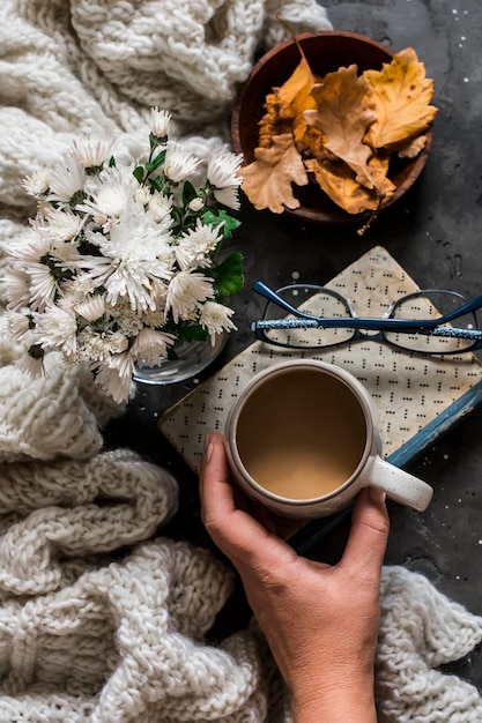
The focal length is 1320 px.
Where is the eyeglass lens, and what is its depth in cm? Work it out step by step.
Position in the image: (429, 312)
Endpoints: (391, 317), (476, 327)
Size in the image = sqrt((476 - 391)^2 + (327 - 317)^2) = 86 px
Actual size: about 5.5 cm
Depth = focal length * actual size / size in the image = 1320 * 5.5 / 86 = 84.4 cm
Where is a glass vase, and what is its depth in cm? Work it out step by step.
Position in the image: (183, 362)
Endpoints: (135, 380), (227, 340)
Size in the image = sqrt((227 - 135)^2 + (380 - 340)^2) = 100 px
Actual size: about 6.3 cm
Depth = focal length * actual size / size in the image = 1320 * 6.3 / 100 = 83.2 cm
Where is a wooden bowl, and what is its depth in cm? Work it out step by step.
Position in the image: (321, 65)
Endpoints: (284, 42), (363, 220)
Size in the image = sqrt((363 - 284)^2 + (220 - 42)^2) = 195 px
Actual size: about 12.5 cm
Depth = focal length * actual size / size in the image = 1320 * 12.5 / 195 = 84.6 cm
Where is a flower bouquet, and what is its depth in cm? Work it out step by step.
Position in the image: (126, 256)
Endpoints: (36, 374), (216, 148)
Size in the image = sqrt((216 - 36)^2 + (374 - 148)^2) = 289 px
Actual size: about 14.7 cm
Depth = focal length * actual size / size in the image = 1320 * 14.7 / 289 = 67.1 cm
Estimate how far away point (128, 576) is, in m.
0.803
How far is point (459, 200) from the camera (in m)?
0.875
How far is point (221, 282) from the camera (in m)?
0.719
